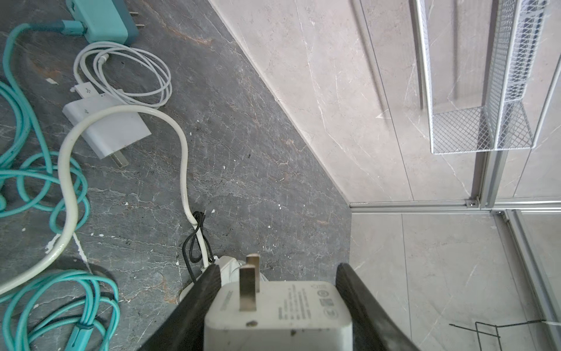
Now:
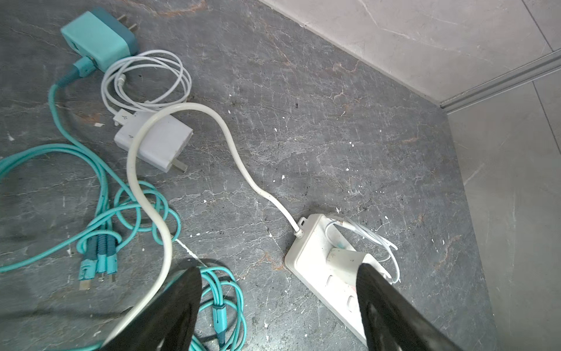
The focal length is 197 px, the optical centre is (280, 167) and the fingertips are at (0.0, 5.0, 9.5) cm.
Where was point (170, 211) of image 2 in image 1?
[84, 199]
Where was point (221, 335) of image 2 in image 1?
out of view
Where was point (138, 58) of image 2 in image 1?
[130, 49]
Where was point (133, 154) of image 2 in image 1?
[81, 129]
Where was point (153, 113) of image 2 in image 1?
[122, 104]
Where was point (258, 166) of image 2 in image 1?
[195, 192]
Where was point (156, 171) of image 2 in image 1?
[89, 153]
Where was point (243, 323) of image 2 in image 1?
out of view
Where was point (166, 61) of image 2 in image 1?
[156, 67]
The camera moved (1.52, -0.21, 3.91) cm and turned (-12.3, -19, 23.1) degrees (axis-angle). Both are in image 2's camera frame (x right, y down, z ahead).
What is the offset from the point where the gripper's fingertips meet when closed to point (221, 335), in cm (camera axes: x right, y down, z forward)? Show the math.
In image 1: out of view, so can't triangulate
Depth by eye: about 20.1 cm
Right of the camera: about -6.0 cm
Down from the camera: about 16.1 cm
Offset = (right, down, depth) - fingertips = (-6.0, 16.1, 20.1) - (0.0, 5.0, 9.5) = (-6.0, 11.1, 10.6) cm
Would closing now pinch that exact spot? no
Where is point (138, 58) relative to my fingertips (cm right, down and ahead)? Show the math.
In image 1: (130, 49)
Lens distortion: small, but non-square pixels can throw off triangulation
Depth by eye: about 21.7 cm
Right of the camera: about -15.7 cm
Down from the camera: about -11.3 cm
Offset = (right, down, depth) - fingertips = (-15.7, -11.3, 21.7) - (0.0, 5.0, 9.5) = (-15.7, -16.3, 12.2) cm
Would closing now pinch that exact spot? no
